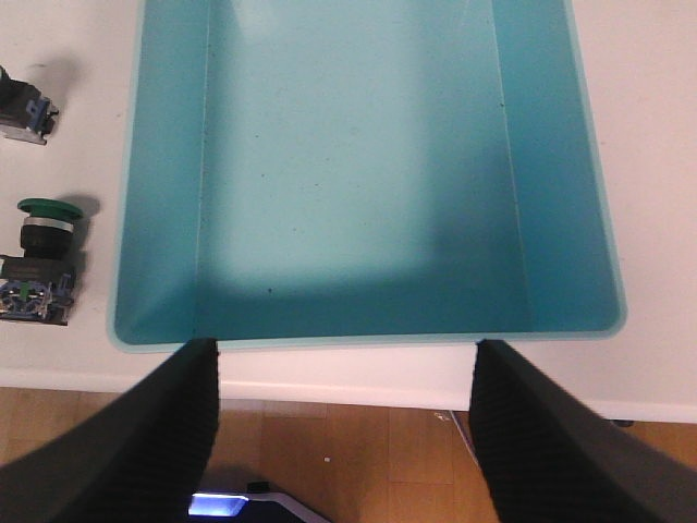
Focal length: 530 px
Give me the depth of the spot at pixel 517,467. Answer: 91 mm
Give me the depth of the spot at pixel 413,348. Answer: 341 mm
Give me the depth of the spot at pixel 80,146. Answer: 378 mm
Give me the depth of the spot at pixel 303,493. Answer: 982 mm
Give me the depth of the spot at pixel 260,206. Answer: 362 mm
